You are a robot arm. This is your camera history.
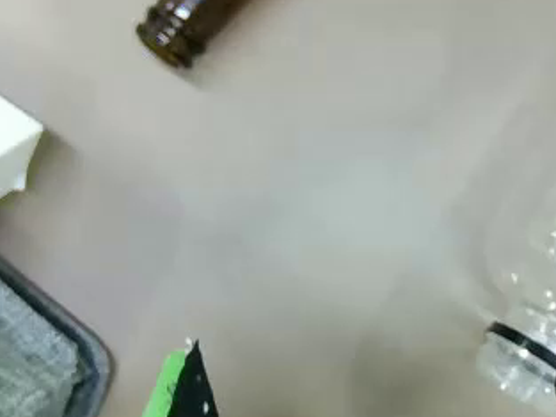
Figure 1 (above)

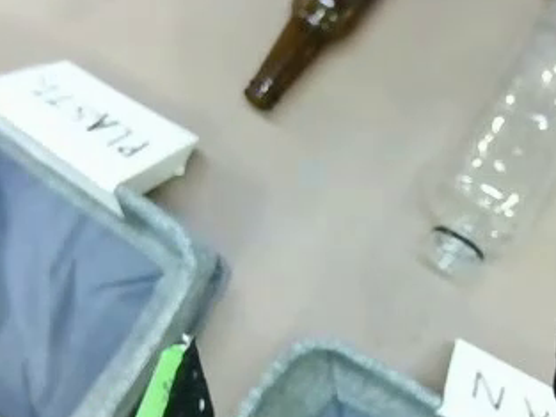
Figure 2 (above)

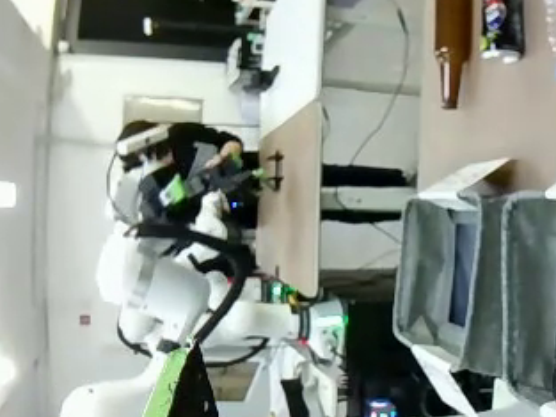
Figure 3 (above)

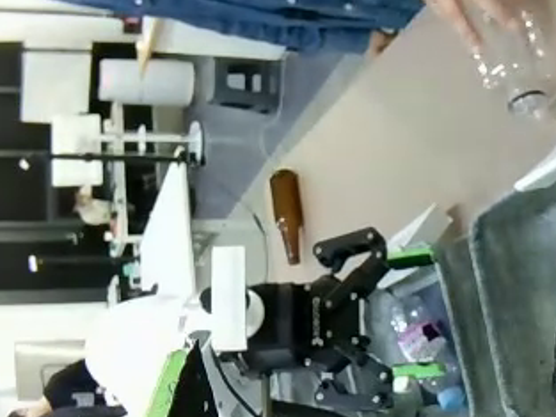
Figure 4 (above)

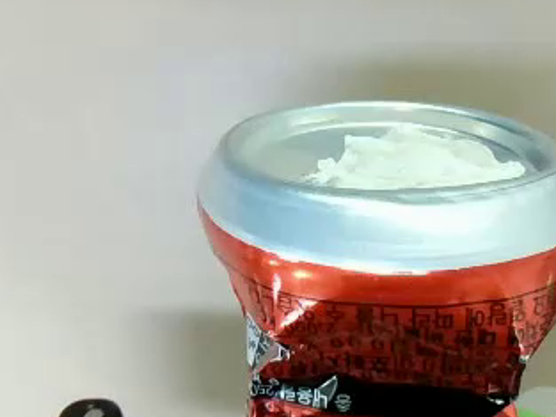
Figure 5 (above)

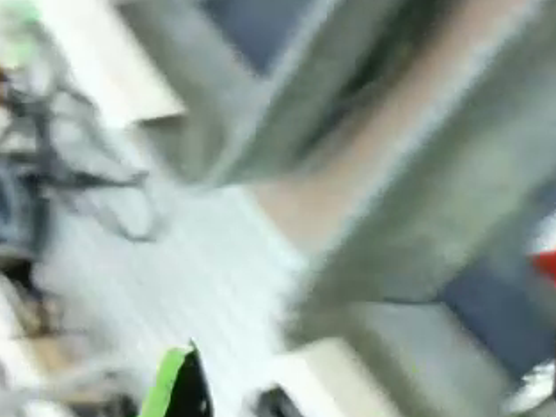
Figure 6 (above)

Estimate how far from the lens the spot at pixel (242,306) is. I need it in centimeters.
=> 66.8 centimetres
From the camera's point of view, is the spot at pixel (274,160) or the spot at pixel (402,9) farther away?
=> The spot at pixel (274,160)
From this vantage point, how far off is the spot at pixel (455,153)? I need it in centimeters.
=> 27.8 centimetres
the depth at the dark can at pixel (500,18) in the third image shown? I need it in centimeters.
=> 77.8 centimetres
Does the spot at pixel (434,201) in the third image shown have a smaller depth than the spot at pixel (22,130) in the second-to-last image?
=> No
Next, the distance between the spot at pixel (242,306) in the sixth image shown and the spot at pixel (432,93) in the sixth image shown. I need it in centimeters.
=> 39.5 centimetres
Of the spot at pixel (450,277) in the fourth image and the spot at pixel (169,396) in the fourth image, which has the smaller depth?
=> The spot at pixel (169,396) in the fourth image
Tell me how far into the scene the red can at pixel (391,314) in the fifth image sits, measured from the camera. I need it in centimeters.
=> 9.0 centimetres
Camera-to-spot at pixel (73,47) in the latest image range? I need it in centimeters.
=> 38.0 centimetres
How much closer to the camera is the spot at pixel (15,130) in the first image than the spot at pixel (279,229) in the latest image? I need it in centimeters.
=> 19.6 centimetres
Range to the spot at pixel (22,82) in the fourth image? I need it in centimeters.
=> 687.2 centimetres
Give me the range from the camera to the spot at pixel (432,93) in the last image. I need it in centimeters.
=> 32.7 centimetres
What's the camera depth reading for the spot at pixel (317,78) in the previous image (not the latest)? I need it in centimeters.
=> 14.6 centimetres
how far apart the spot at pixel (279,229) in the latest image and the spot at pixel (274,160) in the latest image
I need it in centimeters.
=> 8.7 centimetres
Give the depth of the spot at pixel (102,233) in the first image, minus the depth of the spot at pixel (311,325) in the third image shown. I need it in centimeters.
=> -179.9 centimetres
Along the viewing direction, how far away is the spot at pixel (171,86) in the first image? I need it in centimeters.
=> 25.7 centimetres
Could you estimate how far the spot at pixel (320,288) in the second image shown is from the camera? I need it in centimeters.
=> 45.1 centimetres
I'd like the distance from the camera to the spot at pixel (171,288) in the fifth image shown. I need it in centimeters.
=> 16.5 centimetres
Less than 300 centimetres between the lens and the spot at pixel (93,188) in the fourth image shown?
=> No
